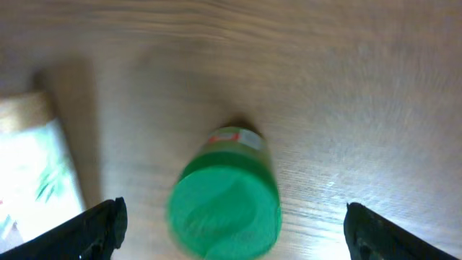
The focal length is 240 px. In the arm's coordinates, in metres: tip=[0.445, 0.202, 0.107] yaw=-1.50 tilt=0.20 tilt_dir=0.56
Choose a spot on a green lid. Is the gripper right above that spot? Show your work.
Green lid: at (224, 206)
Spot straight below the gripper: (234, 181)
Error right in the image ≈ -0.005 m
Error up in the image ≈ -0.015 m
Image right, in the arm's axes = (cos(yaw), sin(yaw)) = (cos(-1.50), sin(-1.50)) = (0.071, -0.997)
Image up, in the arm's axes = (-sin(yaw), cos(yaw)) = (0.997, 0.071)
Move = error right × image right + error up × image up = -0.005 × (0.071, -0.997) + (-0.015) × (0.997, 0.071) = (-0.015, 0.004) m
Goal = tip + move = (0.445, 0.202) + (-0.015, 0.004) = (0.430, 0.206) m
Distance to move = √((-0.015)² + 0.004²) = 0.016 m
Lined up (within 0.02 m)? 0.016 < 0.02, so yes
